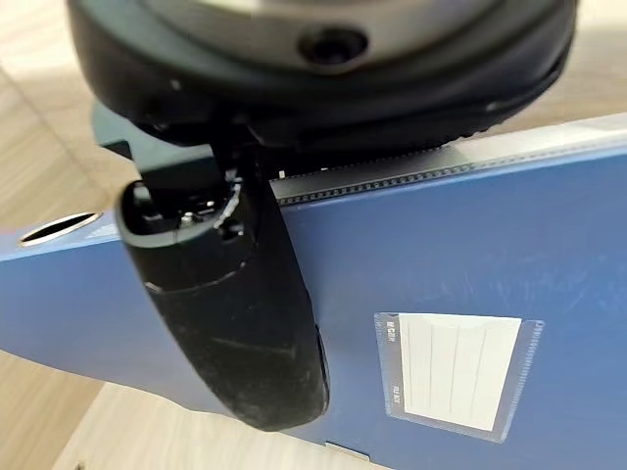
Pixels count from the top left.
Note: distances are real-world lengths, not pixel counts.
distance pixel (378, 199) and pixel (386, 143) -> 1.2 cm.
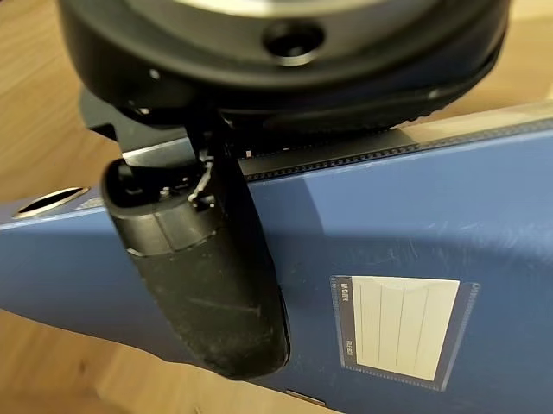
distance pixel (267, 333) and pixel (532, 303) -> 8.5 cm.
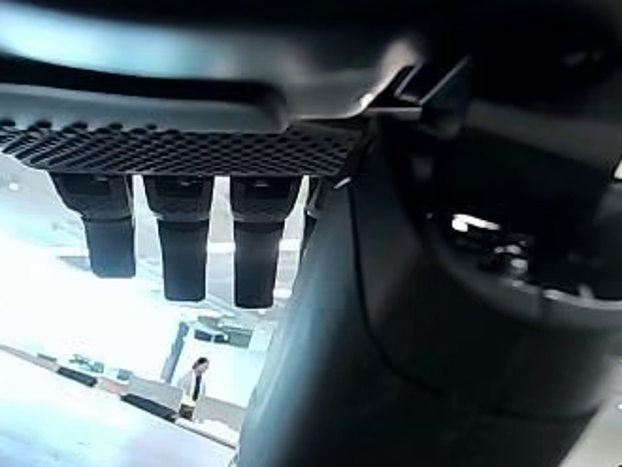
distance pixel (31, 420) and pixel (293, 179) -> 8.3 cm.
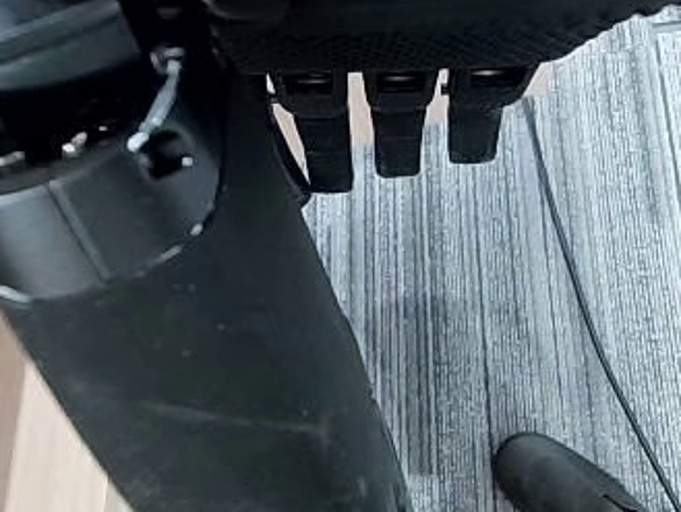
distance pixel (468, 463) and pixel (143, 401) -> 57.3 cm.
